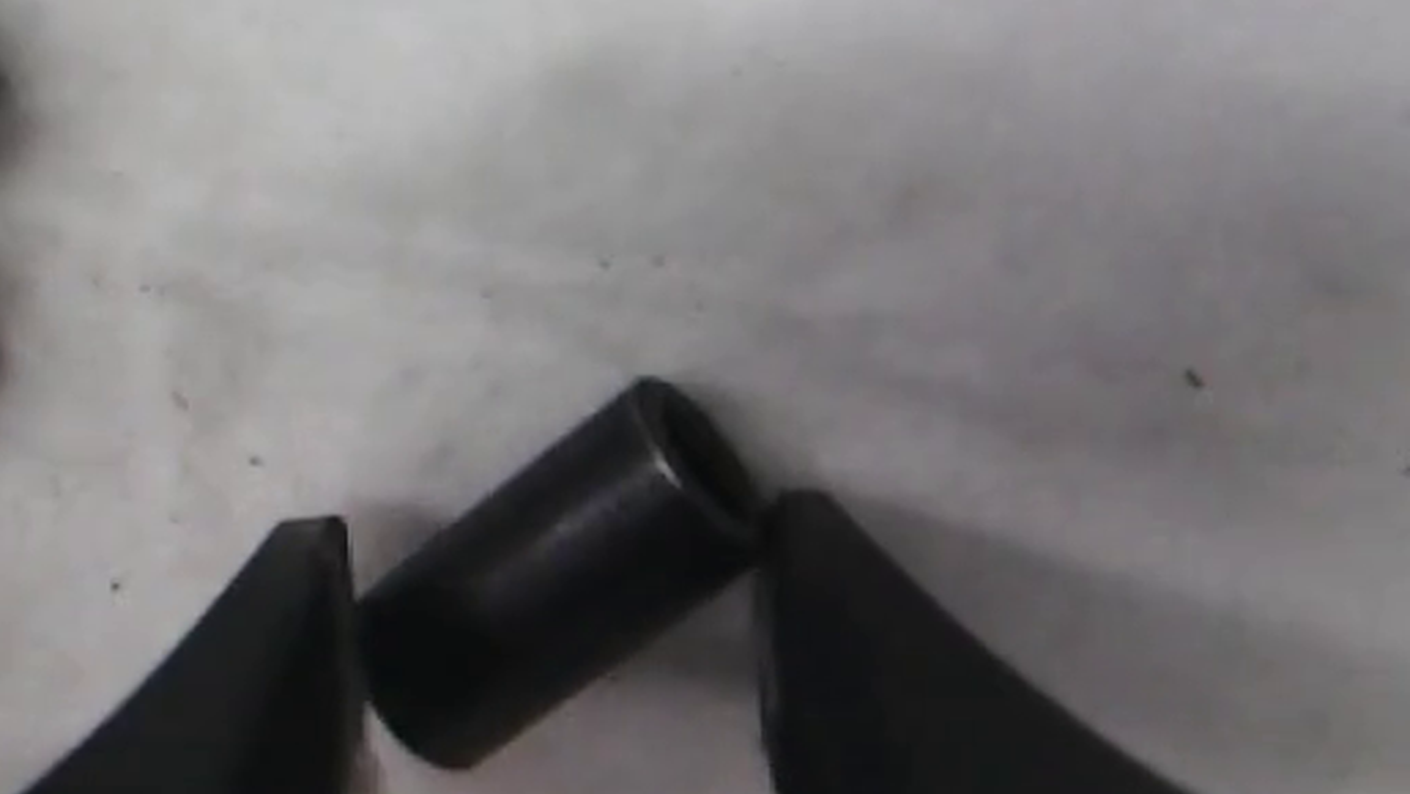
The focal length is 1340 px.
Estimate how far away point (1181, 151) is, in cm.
10.7
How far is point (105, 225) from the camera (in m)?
0.122
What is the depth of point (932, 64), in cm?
10.8
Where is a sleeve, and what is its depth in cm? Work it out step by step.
Pixel: (546, 570)
Endpoints: (381, 713), (728, 447)
Apparent span = √((728 − 381)² + (713 − 447)²) = 437 px
Actual span ≈ 3.6 cm
Depth = focal length × actual span ÷ apparent span = 1340 × 3.6 ÷ 437 = 11.0 cm
